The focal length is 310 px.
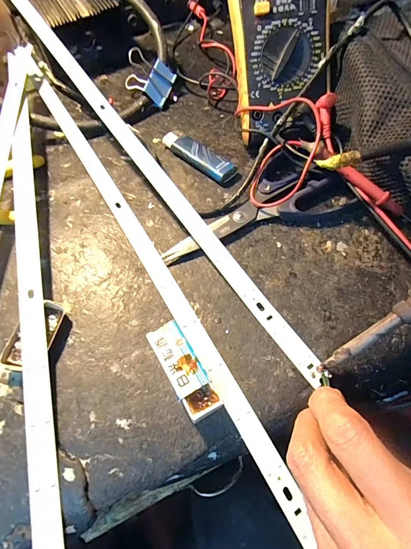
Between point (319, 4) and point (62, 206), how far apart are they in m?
0.282

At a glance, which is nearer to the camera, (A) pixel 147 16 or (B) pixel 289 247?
(B) pixel 289 247

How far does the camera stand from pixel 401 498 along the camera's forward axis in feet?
0.398

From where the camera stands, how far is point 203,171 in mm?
291

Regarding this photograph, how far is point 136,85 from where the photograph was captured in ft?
1.168

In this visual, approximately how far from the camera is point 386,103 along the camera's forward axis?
0.833ft

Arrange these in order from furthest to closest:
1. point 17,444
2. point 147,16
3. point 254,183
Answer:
1. point 147,16
2. point 254,183
3. point 17,444

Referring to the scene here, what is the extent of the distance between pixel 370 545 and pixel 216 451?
0.088 m

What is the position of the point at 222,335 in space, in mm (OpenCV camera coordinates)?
(12, 44, 217)

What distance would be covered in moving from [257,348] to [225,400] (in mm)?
41

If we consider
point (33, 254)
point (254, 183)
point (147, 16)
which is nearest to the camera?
point (33, 254)

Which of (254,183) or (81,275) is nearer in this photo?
(81,275)

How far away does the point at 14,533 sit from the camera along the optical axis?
160 mm

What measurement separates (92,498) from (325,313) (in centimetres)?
18.9

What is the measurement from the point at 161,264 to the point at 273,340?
9.8cm

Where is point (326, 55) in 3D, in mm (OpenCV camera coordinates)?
(104, -189, 278)

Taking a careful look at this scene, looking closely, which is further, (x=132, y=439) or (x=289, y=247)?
(x=289, y=247)

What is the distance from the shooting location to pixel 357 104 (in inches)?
10.66

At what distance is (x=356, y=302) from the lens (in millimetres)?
228

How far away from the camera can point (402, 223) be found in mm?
263

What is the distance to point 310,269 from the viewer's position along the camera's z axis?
243 millimetres

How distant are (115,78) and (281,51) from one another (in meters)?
0.214

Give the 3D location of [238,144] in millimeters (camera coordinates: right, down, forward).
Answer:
(32, -130, 316)
